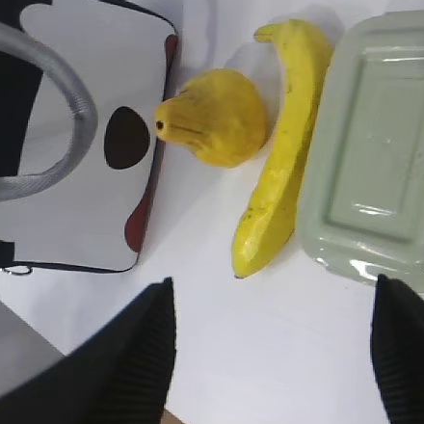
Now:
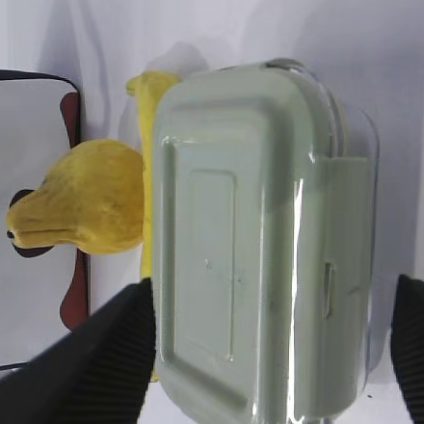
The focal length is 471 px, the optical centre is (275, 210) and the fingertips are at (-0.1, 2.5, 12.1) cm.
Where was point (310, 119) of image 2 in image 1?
out of view
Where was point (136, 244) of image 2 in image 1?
[243, 161]
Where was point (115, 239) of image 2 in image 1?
[233, 151]
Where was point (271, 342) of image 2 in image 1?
out of view
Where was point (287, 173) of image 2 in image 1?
out of view
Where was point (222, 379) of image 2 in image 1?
[385, 227]
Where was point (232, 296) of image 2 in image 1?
[410, 167]
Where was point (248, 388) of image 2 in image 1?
[414, 230]
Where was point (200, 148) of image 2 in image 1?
[398, 61]
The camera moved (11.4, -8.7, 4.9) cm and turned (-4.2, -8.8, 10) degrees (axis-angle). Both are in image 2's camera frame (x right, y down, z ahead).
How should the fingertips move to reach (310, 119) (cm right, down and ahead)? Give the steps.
In image 1: out of view, so can't triangulate
Depth by eye ≈ 15.0 cm
Right of the camera = (x − centre x) × depth / focal length = (310 − 275) × 15.0 / 471 = 1.1 cm
Down from the camera = (y − centre y) × depth / focal length = (119 − 210) × 15.0 / 471 = -2.9 cm
From the fingertips = (right, down, depth) − fingertips = (1.1, -2.9, 15.0) − (-0.1, 2.5, 12.1) = (1.2, -5.4, 2.9) cm
If I closed now, would that point be between the fingertips? no
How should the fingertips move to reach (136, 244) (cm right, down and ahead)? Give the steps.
In image 1: (243, 161)
Lens distortion: small
Without the rotation = (243, 161) rotated by (4.2, 8.8, -10) degrees = (304, 126)
Shift in x = 304 − 136 = 168 px
Pixels from centre = 304 − 275 = 29 px
Depth = (focal length × move right − pixels from centre × move ahead) / shift = (471 × 11.4 − 29 × 4.9) / 168 = (5369.4 − 142.1) / 168 = 5227.3 / 168 = 31.1 cm
Right of the camera = (x − centre x) × depth / focal length = (136 − 275) × 31.1 / 471 = -9.2 cm
Down from the camera = (y − centre y) × depth / focal length = (244 − 210) × 31.1 / 471 = 2.2 cm
From the fingertips = (right, down, depth) − fingertips = (-9.2, 2.2, 31.1) − (-0.1, 2.5, 12.1) = (-9.1, -0.3, 19.0) cm
If I closed now, would that point be between the fingertips? no
